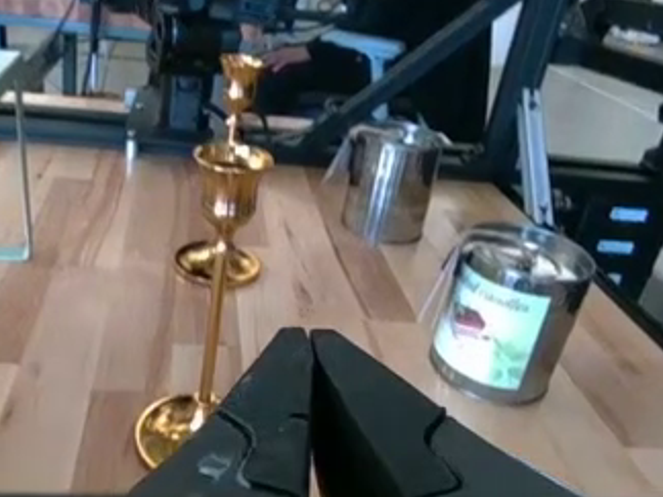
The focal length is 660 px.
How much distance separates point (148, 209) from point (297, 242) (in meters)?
0.140

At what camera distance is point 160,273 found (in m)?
0.494

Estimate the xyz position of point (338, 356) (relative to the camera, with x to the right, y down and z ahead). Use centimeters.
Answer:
(0.1, 1.5, 9.4)

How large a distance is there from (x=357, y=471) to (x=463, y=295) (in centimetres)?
34.9

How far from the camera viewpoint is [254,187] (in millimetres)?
279

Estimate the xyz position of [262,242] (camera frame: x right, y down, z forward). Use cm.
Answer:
(-6.0, -0.5, 57.0)

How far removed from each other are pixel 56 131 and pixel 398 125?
1.203ft

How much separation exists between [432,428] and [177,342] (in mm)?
368

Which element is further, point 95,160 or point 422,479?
point 95,160

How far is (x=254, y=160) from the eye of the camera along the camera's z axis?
28.1 cm

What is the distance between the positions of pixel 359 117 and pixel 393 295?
0.286m

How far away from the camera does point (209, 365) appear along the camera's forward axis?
0.324 meters

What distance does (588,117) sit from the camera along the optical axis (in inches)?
141.68

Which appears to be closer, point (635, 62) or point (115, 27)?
point (635, 62)

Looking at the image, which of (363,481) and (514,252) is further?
(514,252)

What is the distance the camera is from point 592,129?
11.710ft

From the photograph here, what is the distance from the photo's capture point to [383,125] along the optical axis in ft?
2.025

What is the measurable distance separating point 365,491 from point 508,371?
36.2 centimetres

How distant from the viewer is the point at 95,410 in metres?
0.351

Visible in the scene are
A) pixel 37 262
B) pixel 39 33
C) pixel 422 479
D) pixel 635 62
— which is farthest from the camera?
pixel 39 33

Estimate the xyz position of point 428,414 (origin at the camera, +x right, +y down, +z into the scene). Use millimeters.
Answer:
(11, 19, 77)

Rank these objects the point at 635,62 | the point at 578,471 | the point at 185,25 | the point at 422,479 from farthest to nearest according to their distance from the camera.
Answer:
the point at 635,62, the point at 185,25, the point at 578,471, the point at 422,479

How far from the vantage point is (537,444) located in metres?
0.398
